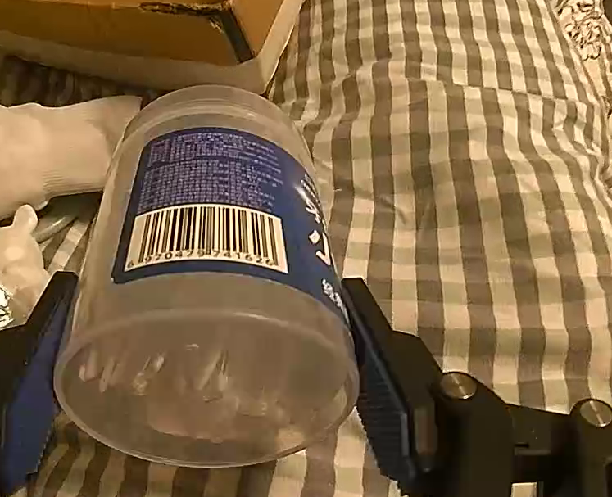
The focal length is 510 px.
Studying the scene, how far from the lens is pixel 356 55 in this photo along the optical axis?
292 mm

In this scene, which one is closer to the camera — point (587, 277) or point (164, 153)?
point (164, 153)

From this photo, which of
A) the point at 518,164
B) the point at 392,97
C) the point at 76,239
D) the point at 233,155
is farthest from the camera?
the point at 76,239

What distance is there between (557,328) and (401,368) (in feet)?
0.372

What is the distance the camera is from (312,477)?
0.513 ft

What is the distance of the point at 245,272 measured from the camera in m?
0.085

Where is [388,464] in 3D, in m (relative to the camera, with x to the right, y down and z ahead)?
(0.016, 0.038, 0.083)

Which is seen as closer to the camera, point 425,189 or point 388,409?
point 388,409

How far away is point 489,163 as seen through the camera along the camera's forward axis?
21.3 centimetres

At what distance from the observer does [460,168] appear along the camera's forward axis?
215mm

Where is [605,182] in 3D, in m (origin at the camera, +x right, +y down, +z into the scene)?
(0.171, -0.027, 0.249)

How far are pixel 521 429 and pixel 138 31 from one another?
0.793ft

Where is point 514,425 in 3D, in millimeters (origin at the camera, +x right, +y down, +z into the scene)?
(37, 32, 80)

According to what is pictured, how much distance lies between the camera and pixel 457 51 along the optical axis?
10.84 inches

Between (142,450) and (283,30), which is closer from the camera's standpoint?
(142,450)

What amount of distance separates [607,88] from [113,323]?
474 millimetres

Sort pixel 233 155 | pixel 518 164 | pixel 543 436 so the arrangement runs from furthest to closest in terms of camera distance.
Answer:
pixel 518 164 > pixel 233 155 > pixel 543 436

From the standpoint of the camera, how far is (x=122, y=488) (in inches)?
6.73

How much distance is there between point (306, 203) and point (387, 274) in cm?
9.1

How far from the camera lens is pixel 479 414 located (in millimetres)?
77

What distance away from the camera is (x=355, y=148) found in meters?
0.237

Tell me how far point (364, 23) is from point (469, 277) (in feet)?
0.624
